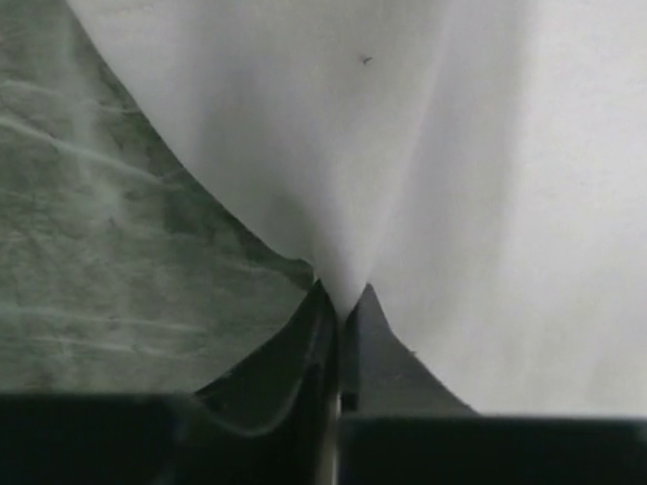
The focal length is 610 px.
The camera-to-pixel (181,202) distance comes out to thirteen centimetres.
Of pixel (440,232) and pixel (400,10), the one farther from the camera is pixel (440,232).
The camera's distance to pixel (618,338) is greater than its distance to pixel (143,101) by seven centimetres.
